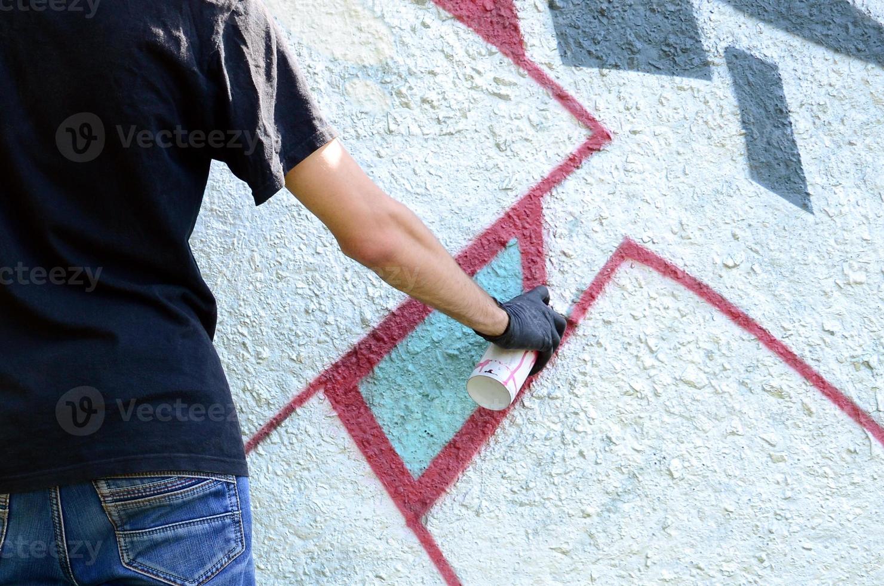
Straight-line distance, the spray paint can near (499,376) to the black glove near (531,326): 0.08 m.
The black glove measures 0.10 m across.
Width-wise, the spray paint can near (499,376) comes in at 0.07 m.
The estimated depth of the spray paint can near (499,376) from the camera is 1.48 m.
